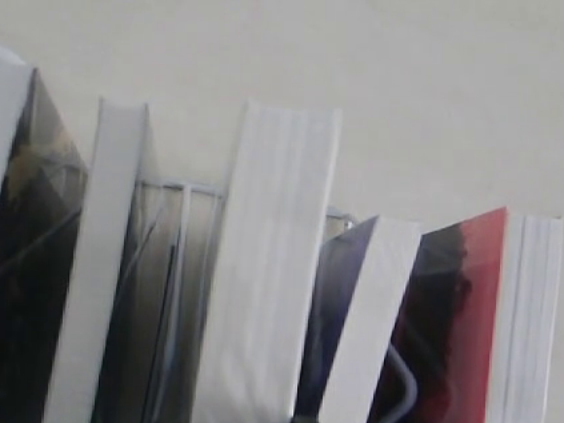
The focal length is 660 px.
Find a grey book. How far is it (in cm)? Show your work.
Location: (260, 306)
Edge pixels: (198, 368), (296, 382)
Apparent size = √((296 - 198)² + (382 - 368)²) = 99 px
True size ≈ 1.6 cm
Depth = focal length · true size / apparent size = 660 · 1.6 / 99 = 10.7 cm
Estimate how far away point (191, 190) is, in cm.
37.4
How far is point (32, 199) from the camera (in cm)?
18.4
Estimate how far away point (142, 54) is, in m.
0.377
